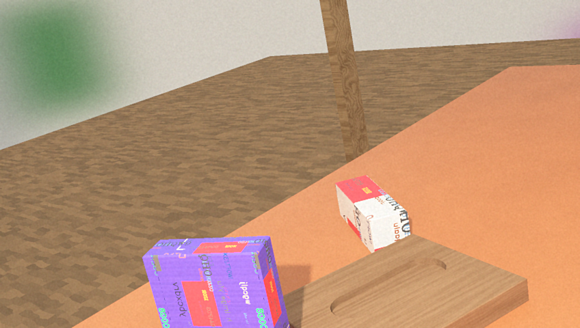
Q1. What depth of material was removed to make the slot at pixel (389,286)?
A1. 0.5 cm

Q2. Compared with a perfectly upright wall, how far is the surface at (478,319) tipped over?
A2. 0°

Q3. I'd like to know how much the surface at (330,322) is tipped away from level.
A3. 0°

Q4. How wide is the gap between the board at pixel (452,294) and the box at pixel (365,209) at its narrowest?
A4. 0.5 cm

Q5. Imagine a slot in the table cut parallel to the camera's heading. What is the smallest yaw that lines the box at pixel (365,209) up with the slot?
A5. 9°

